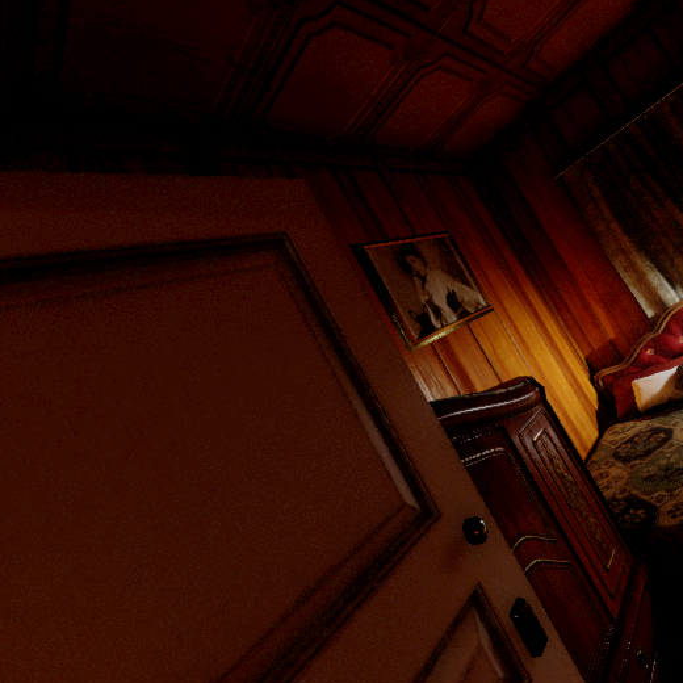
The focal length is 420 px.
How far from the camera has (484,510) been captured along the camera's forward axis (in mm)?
934

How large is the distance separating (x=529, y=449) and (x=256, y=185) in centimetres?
125

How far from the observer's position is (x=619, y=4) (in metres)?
2.60

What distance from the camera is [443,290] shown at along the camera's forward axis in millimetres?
2567

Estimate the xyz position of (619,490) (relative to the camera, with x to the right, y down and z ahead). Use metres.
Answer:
(1.43, 0.77, 2.08)

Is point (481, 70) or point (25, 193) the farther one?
point (481, 70)

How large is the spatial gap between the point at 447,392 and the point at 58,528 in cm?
191

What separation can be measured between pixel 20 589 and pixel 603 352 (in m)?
3.89

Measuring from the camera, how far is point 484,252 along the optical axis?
125 inches

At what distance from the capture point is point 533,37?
8.13 ft

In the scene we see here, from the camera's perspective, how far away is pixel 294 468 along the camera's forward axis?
707mm

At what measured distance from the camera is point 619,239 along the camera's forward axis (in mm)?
3055

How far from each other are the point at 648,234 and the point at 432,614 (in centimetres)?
330

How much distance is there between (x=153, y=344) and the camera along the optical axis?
66 centimetres

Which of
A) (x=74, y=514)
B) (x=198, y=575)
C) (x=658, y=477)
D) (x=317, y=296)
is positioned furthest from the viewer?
(x=658, y=477)

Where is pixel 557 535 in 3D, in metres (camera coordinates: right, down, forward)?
(0.71, 0.64, 1.34)

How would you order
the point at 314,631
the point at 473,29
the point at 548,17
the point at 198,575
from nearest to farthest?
the point at 198,575
the point at 314,631
the point at 473,29
the point at 548,17

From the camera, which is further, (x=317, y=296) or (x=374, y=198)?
(x=374, y=198)

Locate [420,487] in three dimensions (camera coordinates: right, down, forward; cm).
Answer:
(17, 31, 87)

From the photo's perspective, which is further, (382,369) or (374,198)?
(374,198)

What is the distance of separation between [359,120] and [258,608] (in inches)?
95.4

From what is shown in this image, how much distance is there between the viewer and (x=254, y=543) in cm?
62

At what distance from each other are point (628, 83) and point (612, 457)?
2.55 meters
